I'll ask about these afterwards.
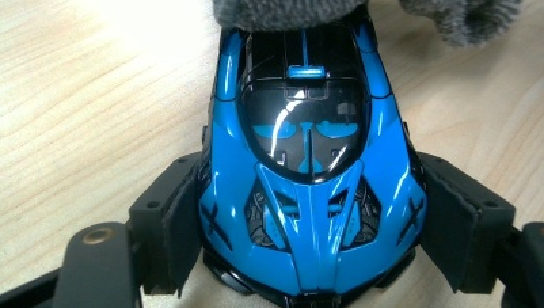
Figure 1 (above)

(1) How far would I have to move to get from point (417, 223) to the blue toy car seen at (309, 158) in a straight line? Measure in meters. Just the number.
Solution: 0.032
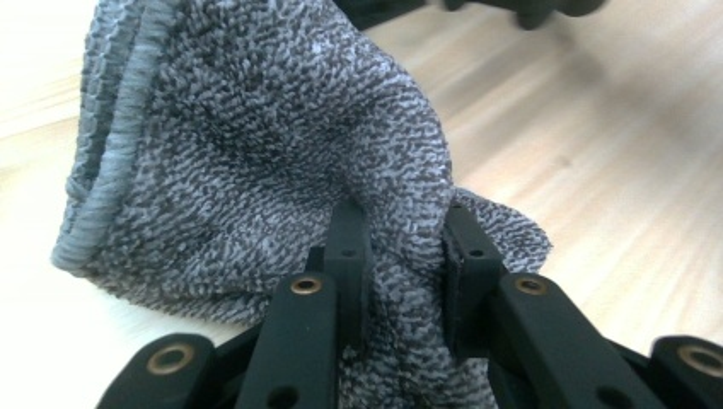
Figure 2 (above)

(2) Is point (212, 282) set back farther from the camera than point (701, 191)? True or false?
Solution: false
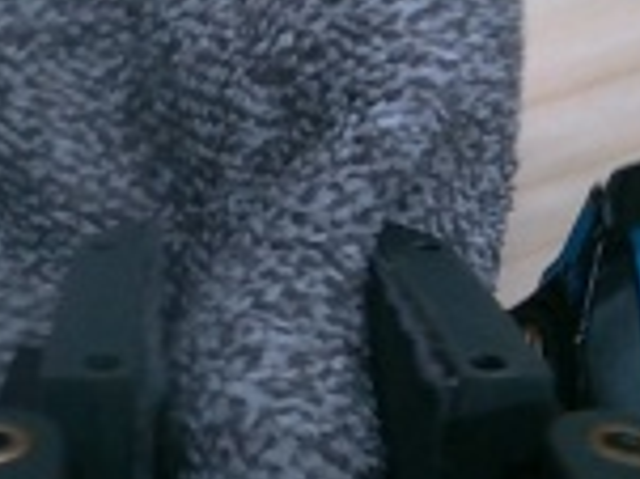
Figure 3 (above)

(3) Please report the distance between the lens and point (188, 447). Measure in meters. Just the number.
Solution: 0.080
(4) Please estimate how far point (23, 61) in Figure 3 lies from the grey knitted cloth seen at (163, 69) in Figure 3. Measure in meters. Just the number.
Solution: 0.015
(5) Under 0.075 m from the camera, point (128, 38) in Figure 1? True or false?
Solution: false
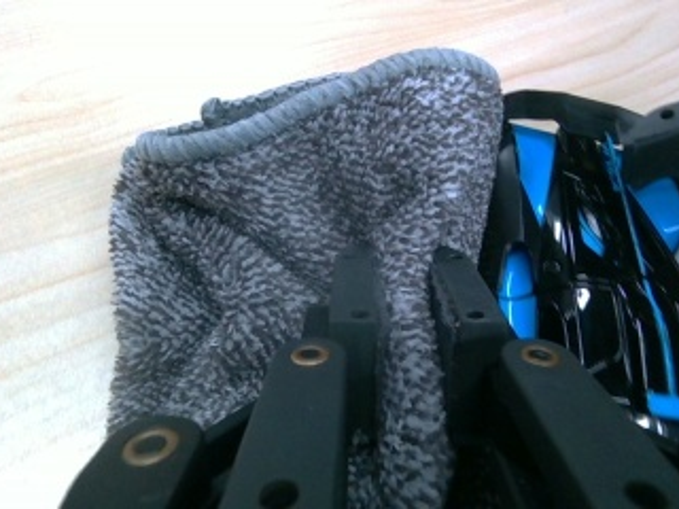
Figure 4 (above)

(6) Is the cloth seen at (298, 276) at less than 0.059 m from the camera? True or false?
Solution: false
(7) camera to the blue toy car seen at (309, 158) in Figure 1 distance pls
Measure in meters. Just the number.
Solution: 0.080
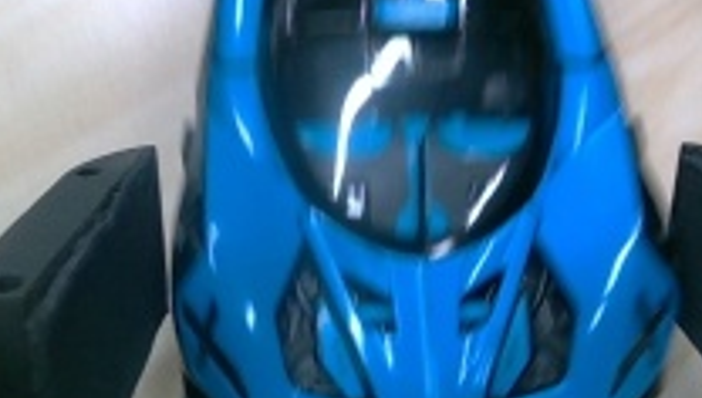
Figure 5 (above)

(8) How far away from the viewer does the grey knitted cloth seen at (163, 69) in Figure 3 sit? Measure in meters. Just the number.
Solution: 0.094
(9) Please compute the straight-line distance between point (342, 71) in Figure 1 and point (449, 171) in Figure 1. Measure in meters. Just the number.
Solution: 0.041
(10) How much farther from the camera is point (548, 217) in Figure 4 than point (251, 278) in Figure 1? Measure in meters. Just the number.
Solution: 0.043
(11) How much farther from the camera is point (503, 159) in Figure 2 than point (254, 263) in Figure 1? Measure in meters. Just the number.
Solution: 0.082
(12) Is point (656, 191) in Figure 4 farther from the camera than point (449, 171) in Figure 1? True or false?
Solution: true
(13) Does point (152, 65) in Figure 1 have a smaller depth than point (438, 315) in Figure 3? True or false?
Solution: false
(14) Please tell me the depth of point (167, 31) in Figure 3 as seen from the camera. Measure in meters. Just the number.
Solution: 0.094
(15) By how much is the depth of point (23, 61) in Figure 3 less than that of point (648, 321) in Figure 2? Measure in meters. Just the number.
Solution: 0.051
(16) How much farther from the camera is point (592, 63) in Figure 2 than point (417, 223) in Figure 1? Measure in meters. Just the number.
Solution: 0.113
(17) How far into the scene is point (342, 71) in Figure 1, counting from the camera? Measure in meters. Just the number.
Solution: 0.088
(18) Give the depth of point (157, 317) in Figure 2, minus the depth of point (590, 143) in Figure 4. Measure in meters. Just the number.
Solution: -0.037
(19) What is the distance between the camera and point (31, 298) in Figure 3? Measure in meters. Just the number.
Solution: 0.092
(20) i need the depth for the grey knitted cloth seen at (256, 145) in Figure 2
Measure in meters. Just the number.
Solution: 0.088
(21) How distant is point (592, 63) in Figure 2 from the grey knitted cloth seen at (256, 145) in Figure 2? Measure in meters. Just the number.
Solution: 0.183
